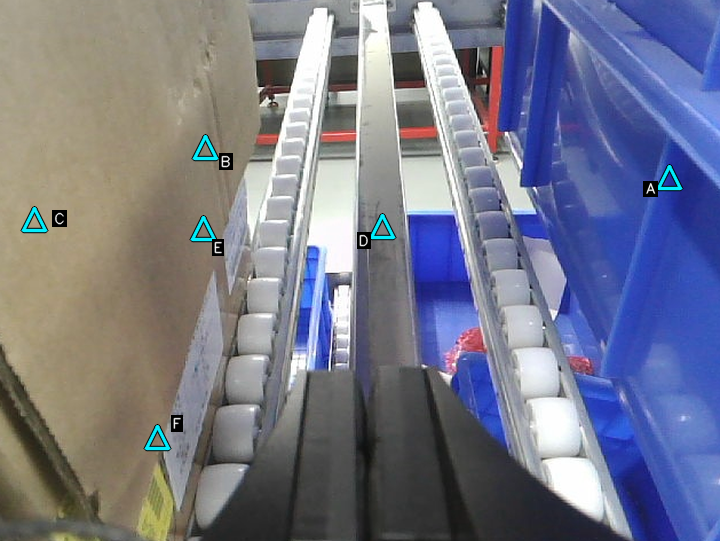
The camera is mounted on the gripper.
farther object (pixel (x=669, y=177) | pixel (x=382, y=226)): pixel (x=382, y=226)
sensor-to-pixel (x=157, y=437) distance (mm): 224
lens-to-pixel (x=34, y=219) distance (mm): 134
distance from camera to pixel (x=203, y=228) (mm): 267
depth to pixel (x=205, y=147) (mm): 266
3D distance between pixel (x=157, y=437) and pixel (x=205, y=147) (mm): 129
